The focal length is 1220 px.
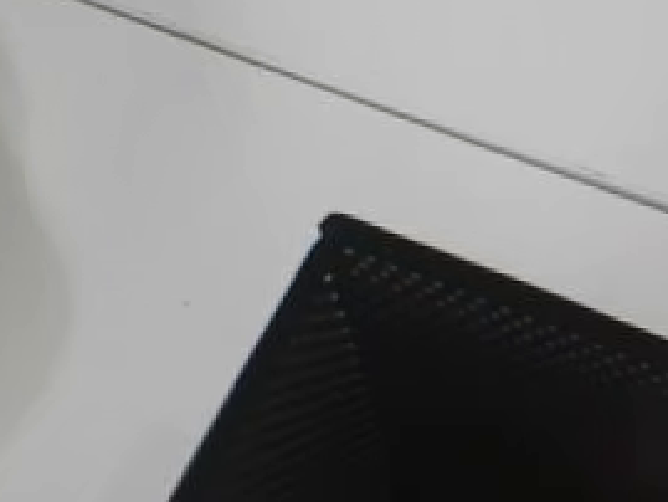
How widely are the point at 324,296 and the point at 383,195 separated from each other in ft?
0.415

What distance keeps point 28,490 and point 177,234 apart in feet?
0.213

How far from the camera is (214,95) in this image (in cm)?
30.6

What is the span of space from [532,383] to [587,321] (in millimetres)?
21

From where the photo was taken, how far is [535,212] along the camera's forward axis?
27.8 centimetres

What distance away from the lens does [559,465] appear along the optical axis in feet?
0.622

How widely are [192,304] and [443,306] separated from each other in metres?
0.128

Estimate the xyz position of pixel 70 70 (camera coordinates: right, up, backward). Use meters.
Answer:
(-0.064, 0.044, -0.315)

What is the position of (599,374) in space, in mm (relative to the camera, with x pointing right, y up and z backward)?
(34, -16, -155)

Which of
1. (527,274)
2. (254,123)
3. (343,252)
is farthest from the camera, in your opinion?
(254,123)

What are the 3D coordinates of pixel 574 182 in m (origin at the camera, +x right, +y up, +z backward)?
(0.056, 0.016, -0.280)

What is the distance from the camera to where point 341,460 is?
0.625ft

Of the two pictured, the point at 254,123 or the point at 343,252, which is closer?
the point at 343,252

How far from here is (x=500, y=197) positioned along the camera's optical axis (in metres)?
0.281

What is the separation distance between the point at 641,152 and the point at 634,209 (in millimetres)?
16

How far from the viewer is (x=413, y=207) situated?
0.929 ft

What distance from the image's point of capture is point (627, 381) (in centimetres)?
15.3

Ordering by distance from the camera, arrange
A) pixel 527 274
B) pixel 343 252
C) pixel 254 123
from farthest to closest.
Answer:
pixel 254 123, pixel 527 274, pixel 343 252

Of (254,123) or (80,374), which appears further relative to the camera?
(254,123)

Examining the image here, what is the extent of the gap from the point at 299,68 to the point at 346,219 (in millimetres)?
155

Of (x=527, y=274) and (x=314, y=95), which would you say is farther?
(x=314, y=95)

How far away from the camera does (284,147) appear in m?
0.296

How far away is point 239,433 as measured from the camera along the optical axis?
0.150 metres
